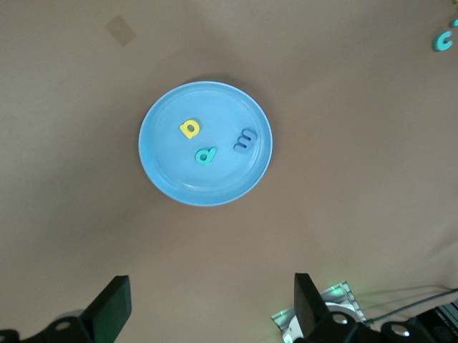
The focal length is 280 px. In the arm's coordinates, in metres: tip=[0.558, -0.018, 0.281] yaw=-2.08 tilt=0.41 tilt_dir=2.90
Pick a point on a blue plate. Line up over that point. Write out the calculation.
Blue plate: at (205, 137)
Going straight down, the gripper lands at: (201, 128)
Gap right in the picture ≈ 0.007 m
Gap up in the picture ≈ -0.016 m
Picture right, in the arm's axes = (cos(yaw), sin(yaw)) = (cos(-2.08), sin(-2.08)) = (-0.487, -0.873)
Picture up, in the arm's axes = (-sin(yaw), cos(yaw)) = (0.873, -0.487)
Move = gap right * picture right + gap up * picture up = 0.007 * (-0.487, -0.873) + (-0.016) * (0.873, -0.487) = (-0.017, 0.002) m
New position = tip + move = (0.558, -0.018) + (-0.017, 0.002) = (0.541, -0.016) m
Length of the move = sqrt((-0.017)^2 + 0.002^2) = 0.017 m
Already lined up (within 0.02 m)? 0.017 < 0.02, so yes
